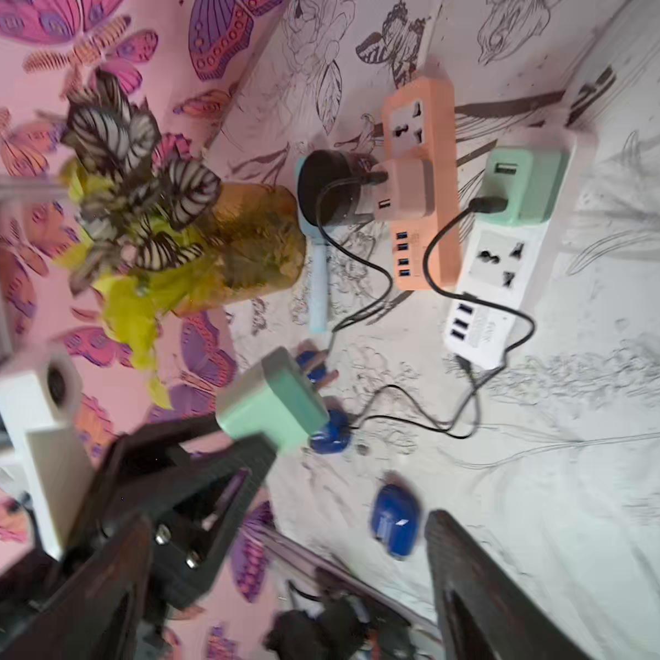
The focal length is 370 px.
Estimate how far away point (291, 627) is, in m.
0.50
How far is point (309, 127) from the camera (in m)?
0.46
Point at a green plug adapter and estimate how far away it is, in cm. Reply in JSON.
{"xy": [524, 172], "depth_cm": 20.2}
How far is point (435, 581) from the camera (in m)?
0.09
